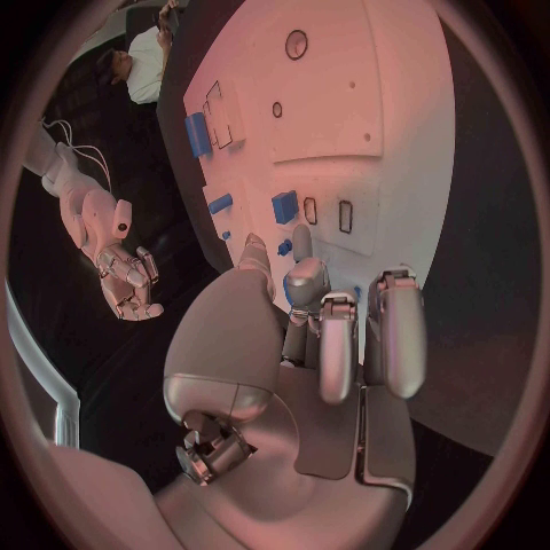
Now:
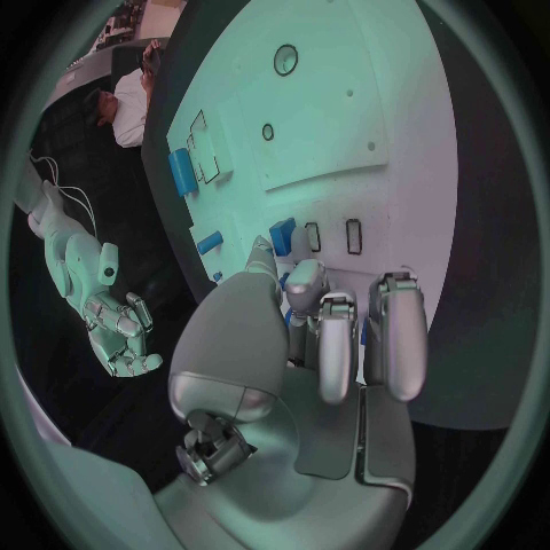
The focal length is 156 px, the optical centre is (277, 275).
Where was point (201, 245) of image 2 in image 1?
[212, 205]
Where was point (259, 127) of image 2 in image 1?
[270, 104]
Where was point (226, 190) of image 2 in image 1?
[238, 157]
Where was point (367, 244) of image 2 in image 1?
[356, 225]
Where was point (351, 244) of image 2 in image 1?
[343, 223]
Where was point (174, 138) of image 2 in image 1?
[191, 102]
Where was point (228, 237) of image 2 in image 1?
[238, 200]
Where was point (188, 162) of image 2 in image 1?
[204, 126]
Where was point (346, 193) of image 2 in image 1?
[342, 176]
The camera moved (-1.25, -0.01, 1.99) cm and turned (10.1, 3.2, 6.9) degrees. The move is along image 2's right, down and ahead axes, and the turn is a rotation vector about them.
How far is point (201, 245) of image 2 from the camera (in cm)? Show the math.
In image 1: (212, 205)
Lens distortion: too large to triangulate
Depth by eye ≈ 20.2 cm
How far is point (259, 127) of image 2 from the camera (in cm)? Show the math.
In image 1: (270, 104)
Lens distortion: too large to triangulate
Depth by eye ≈ 11.8 cm
